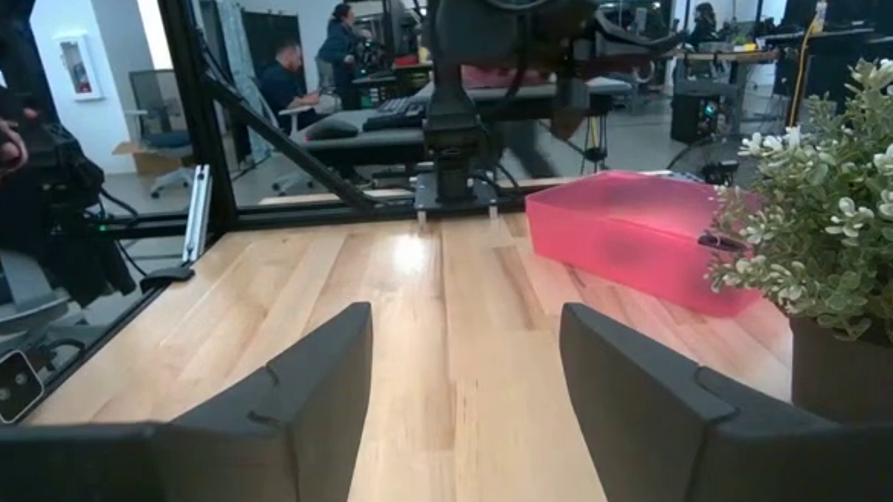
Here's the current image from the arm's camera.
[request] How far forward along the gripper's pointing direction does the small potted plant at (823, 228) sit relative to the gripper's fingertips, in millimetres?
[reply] Around 133 mm.
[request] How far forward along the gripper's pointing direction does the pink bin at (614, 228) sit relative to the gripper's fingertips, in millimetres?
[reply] Around 371 mm.
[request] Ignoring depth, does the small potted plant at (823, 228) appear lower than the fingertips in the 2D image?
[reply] No.
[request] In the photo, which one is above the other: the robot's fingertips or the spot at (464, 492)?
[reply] The robot's fingertips.
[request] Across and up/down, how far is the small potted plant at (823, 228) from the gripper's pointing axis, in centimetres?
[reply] 18.6 cm to the right, 2.3 cm down.
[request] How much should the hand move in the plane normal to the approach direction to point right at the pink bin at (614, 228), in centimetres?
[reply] 17.9 cm to the right, 10.6 cm down.
